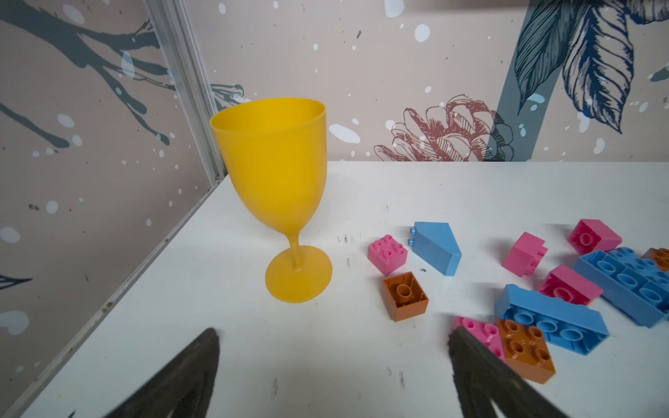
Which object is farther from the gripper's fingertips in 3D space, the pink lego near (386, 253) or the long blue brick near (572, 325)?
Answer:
long blue brick
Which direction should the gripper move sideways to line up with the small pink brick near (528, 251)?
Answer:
right
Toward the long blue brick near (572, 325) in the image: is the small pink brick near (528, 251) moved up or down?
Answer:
down
